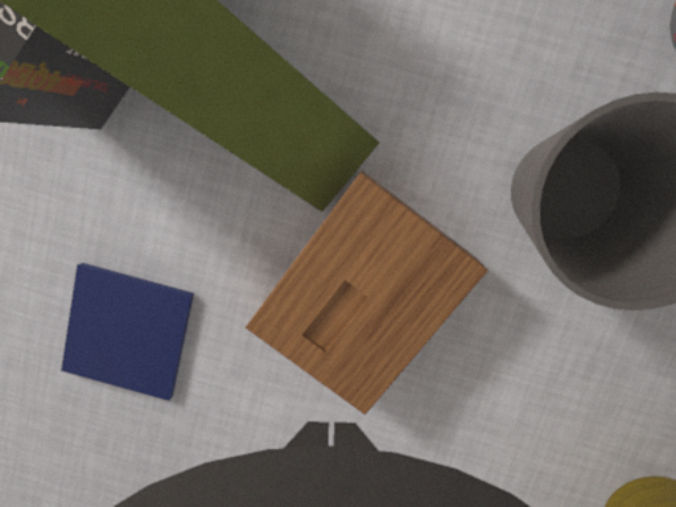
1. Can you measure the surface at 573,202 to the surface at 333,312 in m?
0.140 m
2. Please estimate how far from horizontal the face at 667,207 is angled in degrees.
81 degrees
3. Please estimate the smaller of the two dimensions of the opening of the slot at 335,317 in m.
0.016 m
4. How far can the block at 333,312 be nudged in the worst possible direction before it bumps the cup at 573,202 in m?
0.025 m
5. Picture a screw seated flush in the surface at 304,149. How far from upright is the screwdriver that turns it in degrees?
37 degrees
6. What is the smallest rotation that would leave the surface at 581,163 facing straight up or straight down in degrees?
0 degrees
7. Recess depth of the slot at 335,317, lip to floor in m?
0.004 m
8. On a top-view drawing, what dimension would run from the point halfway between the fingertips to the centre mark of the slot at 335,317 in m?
0.025 m
